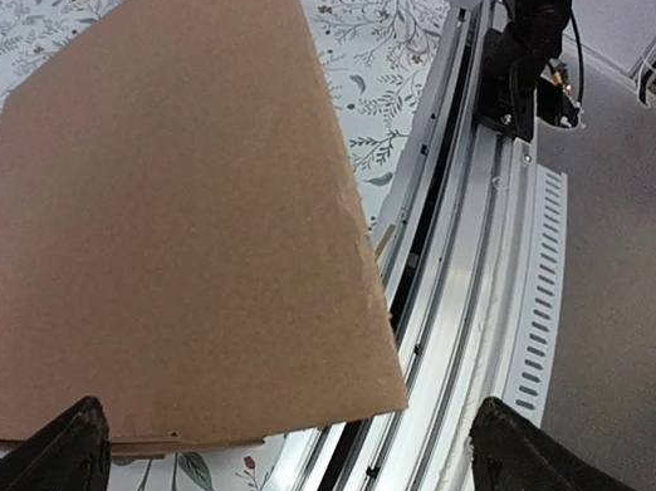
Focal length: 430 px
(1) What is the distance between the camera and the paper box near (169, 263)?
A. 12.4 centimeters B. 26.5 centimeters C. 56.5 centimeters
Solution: A
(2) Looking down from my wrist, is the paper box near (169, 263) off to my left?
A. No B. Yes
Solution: B
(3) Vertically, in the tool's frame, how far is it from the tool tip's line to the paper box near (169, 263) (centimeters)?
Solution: up by 2.0 centimeters
